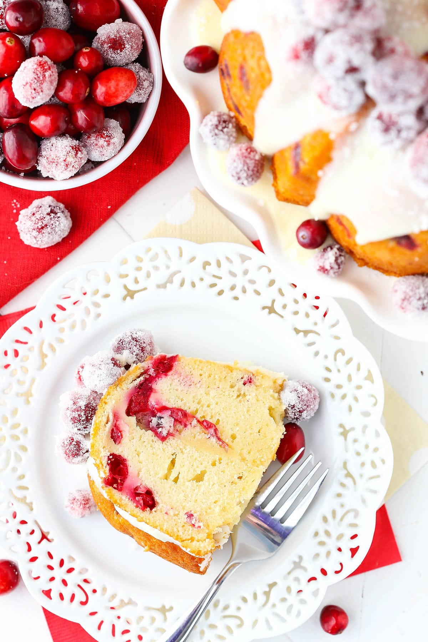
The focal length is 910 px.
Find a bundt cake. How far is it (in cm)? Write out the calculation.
Location: (182, 452)
Endpoints: (136, 540), (232, 365)
Span in pixels = √((232 − 136)² + (540 − 365)²) = 200 px
True span ≈ 9.4 cm
Depth = focal length × true span ÷ span in pixels = 910 × 9.4 ÷ 200 = 42.8 cm
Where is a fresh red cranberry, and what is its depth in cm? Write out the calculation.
Location: (113, 86)
Endpoints: (93, 96), (134, 74)
Span in pixels = √((134 − 93)² + (96 − 74)²) = 47 px
True span ≈ 2.1 cm
Depth = focal length × true span ÷ span in pixels = 910 × 2.1 ÷ 47 = 40.7 cm
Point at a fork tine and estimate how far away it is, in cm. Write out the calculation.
Location: (285, 487)
Endpoints: (264, 511), (312, 454)
Span in pixels = √((312 − 264)² + (511 − 454)²) = 75 px
True span ≈ 3.5 cm
Depth = focal length × true span ÷ span in pixels = 910 × 3.5 ÷ 75 = 42.5 cm
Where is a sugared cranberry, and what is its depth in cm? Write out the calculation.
Location: (345, 54)
Endpoints: (314, 61), (373, 47)
Span in pixels = √((373 − 314)² + (61 − 47)²) = 61 px
True span ≈ 2.1 cm
Depth = focal length × true span ÷ span in pixels = 910 × 2.1 ÷ 61 = 31.3 cm
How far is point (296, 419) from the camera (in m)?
0.429
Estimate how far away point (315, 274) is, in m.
0.364
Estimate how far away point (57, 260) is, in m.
0.455
